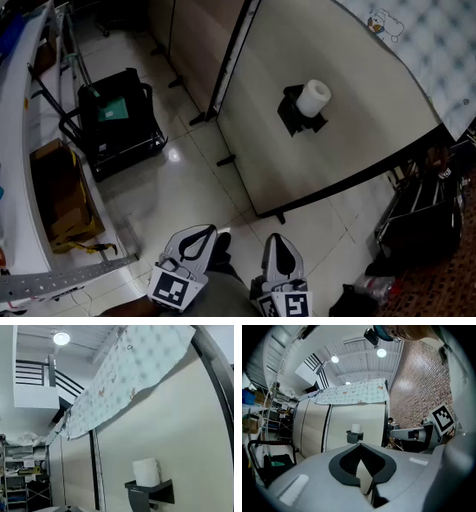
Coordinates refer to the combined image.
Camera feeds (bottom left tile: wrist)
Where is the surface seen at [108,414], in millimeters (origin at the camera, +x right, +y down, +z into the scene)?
(-50, -25, 836)

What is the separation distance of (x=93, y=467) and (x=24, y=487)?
2771mm

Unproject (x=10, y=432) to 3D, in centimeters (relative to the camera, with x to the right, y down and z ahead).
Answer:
(-271.8, 28.6, 264.4)

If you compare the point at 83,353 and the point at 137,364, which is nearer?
the point at 137,364

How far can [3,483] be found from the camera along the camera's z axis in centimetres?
207.5

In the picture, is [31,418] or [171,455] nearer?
[171,455]

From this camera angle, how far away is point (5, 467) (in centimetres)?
226.8

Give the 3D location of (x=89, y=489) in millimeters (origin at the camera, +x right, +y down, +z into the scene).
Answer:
(-210, 612, 1017)

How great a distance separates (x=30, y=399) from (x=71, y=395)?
113.4cm

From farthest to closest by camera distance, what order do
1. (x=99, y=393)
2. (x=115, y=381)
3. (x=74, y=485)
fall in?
(x=74, y=485) > (x=99, y=393) > (x=115, y=381)

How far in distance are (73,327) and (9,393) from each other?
3.477 m

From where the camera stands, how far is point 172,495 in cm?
45.0

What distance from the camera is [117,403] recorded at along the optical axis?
2.502ft

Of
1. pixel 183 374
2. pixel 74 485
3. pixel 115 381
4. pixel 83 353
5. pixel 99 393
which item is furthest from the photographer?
pixel 83 353

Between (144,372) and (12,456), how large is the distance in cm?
345.6

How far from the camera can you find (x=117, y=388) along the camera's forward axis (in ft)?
2.530

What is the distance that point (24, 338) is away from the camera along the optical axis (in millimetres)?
3592

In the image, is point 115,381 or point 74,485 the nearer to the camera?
point 115,381

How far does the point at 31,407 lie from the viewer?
7.851 ft

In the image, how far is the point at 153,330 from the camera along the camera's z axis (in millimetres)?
528

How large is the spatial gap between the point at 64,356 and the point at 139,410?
198.05 inches

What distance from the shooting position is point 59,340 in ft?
12.776

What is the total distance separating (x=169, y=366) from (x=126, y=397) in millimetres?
272
